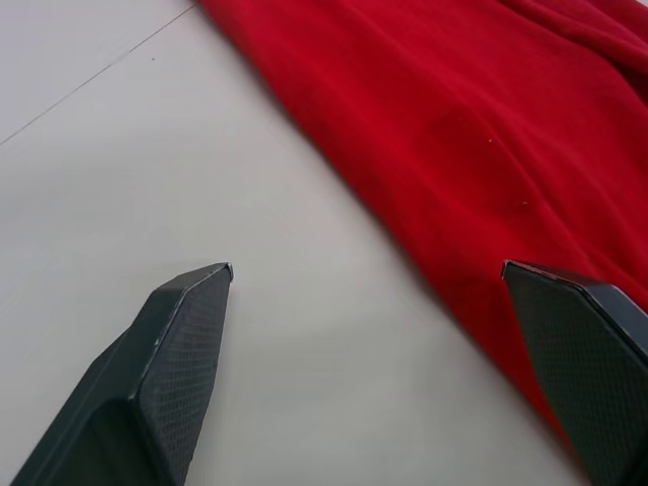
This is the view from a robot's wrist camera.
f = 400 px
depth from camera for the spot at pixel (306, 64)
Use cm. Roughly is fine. 13 cm
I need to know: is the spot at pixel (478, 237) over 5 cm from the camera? yes
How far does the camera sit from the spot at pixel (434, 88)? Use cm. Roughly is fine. 13 cm
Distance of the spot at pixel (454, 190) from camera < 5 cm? no
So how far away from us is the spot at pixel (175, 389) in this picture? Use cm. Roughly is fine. 6 cm
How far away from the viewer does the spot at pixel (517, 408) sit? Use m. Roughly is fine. 0.10 m
